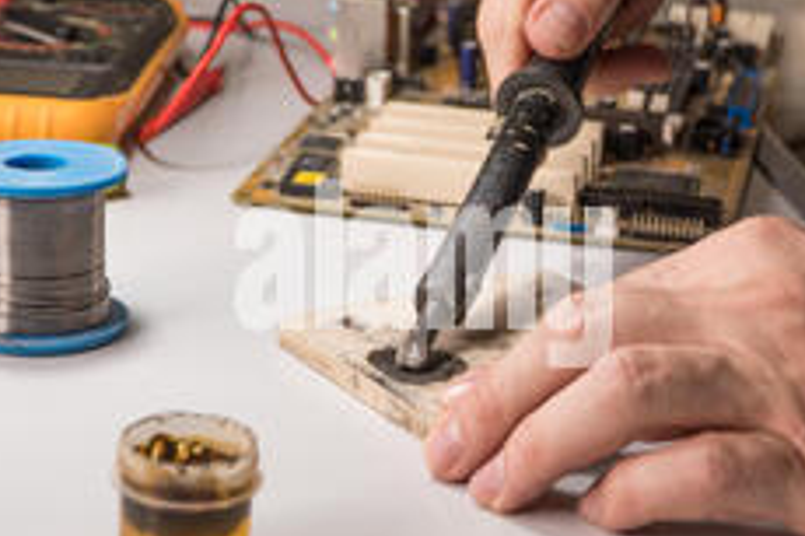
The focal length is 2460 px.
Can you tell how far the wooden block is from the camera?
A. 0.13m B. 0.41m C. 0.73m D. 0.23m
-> C
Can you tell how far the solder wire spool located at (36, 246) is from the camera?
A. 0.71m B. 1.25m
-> A
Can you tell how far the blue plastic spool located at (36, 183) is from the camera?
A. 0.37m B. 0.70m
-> B
